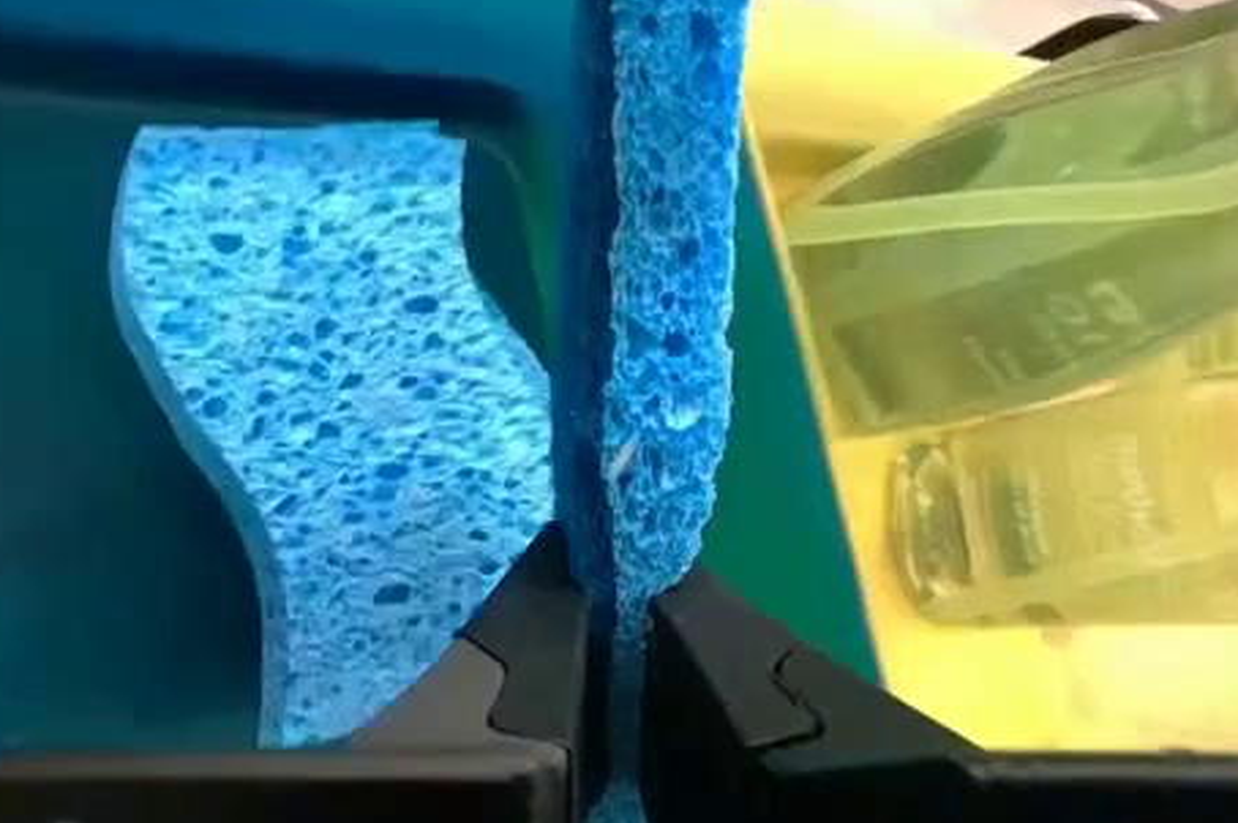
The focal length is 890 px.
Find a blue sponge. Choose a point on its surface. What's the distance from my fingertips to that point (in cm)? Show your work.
Where the fingertips would meet: at (614, 574), depth ≈ 11.0 cm
Blue sponge: at (347, 374), depth ≈ 15.1 cm
Forward = object depth - fingertip depth = 15.1 - 11.0 = 4.1 cm
Right of the fingertips ≈ -4.2 cm
Down from the fingertips ≈ -2.7 cm
Straight-line distance = √(forward² + right² + down²) = √(4.1² + (-4.2)² + (-2.7)²) = 6.5 cm
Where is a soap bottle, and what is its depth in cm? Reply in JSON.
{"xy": [1160, 502], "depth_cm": 22.7}
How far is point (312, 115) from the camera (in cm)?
20.0
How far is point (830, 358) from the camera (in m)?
0.21
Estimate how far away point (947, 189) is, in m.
0.18
